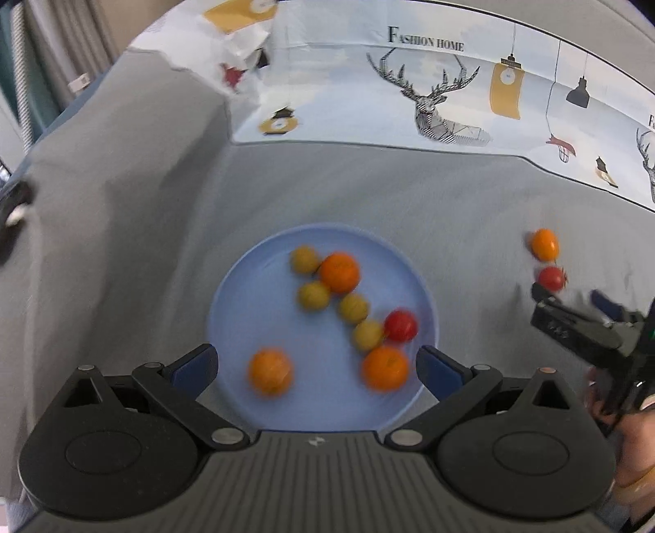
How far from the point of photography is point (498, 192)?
34.5cm

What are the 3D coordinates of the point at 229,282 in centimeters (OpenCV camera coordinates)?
(-8.3, 0.9, 27.3)

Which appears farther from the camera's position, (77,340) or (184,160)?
(184,160)

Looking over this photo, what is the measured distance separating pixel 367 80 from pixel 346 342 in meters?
0.43

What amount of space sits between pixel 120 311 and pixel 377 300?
233mm

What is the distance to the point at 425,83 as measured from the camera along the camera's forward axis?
0.43 m

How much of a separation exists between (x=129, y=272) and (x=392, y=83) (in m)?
0.48

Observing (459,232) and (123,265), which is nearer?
(123,265)

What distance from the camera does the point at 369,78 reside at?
436 millimetres

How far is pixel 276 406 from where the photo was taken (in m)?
0.23

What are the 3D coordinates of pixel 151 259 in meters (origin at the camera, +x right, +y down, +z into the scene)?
(-0.161, -0.013, 0.260)

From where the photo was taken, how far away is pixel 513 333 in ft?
0.86

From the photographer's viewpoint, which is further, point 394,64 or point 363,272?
point 394,64

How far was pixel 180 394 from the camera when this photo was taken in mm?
75

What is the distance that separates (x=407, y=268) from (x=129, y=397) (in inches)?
9.77

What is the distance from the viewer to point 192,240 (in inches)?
12.71

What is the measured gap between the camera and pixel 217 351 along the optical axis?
0.25 metres
